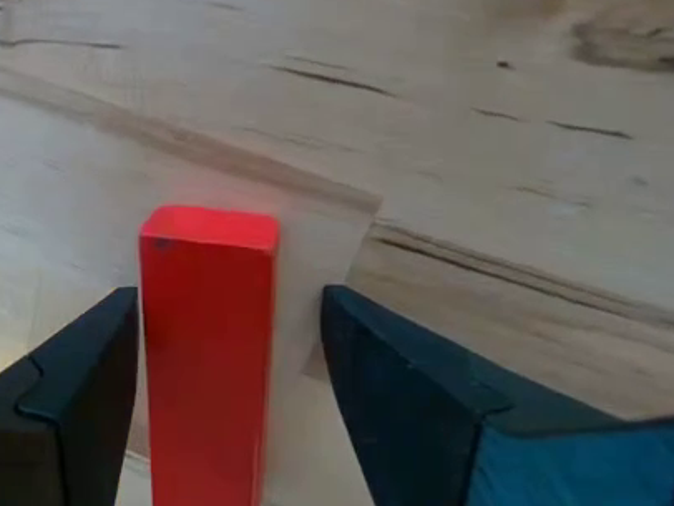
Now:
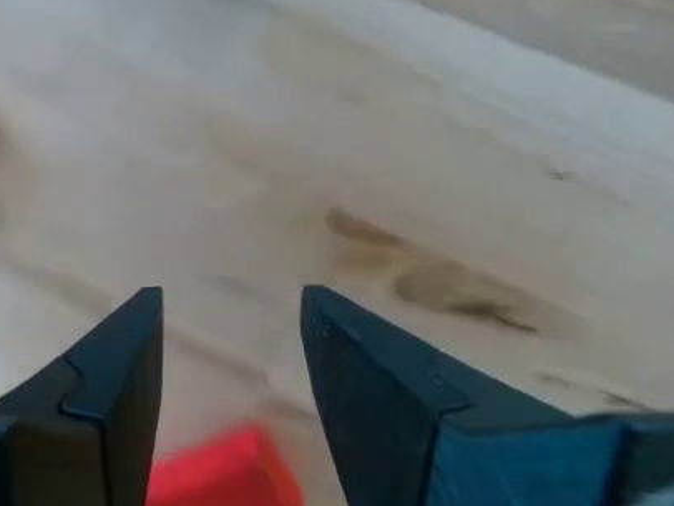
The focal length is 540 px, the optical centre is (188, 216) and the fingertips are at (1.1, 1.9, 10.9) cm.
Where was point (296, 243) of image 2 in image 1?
[416, 2]
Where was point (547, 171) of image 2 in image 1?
out of view
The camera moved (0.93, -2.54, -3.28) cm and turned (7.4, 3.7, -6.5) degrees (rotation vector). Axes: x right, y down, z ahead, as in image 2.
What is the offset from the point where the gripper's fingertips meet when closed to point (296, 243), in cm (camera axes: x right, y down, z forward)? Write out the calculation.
In image 1: (416, 2)
Lens distortion: small
Corrected for the turn = (416, 2) rotated by (-7.4, -3.7, 6.5) degrees = (386, 106)
Parallax in y = 106 - 243 = -137 px
Pixels from centre = 106 - 216 = -110 px
Depth = (focal length * move down - pixels from centre * move ahead) / parallax = (540 * (-2.54) - (-110) * (-3.28)) / (-137) = (-1371.6 - 360.8) / (-137) = -1732.4 / (-137) = 12.6 cm
Right of the camera = (x - centre x) * depth / focal length = (296 - 188) * 12.6 / 540 = 2.5 cm
Down from the camera = (y - centre y) * depth / focal length = (243 - 216) * 12.6 / 540 = 0.6 cm
From the fingertips = (right, down, depth) - fingertips = (2.5, 0.6, 12.6) - (1.1, 1.9, 10.9) = (1.4, -1.3, 1.7) cm
Between the fingers? no
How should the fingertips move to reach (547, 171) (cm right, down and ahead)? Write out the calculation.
In image 1: out of view, so can't triangulate
Estimated depth ≈ 11.0 cm
Right of the camera = (x - centre x) * depth / focal length = (547 - 188) * 11.0 / 540 = 7.3 cm
Down from the camera = (y - centre y) * depth / focal length = (171 - 216) * 11.0 / 540 = -0.9 cm
From the fingertips = (right, down, depth) - fingertips = (7.3, -0.9, 11.0) - (1.1, 1.9, 10.9) = (6.2, -2.8, 0.1) cm
Between the fingers? no
